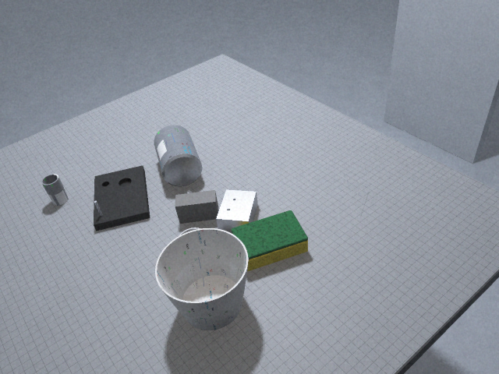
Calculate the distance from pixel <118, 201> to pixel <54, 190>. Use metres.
0.12 m

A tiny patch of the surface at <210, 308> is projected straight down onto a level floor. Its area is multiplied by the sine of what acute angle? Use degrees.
10 deg

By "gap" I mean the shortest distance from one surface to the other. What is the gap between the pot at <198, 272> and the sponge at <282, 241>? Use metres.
0.02 m

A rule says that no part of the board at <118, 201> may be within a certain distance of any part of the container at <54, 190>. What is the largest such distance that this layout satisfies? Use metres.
0.05 m

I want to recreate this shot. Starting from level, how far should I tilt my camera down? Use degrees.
42 deg

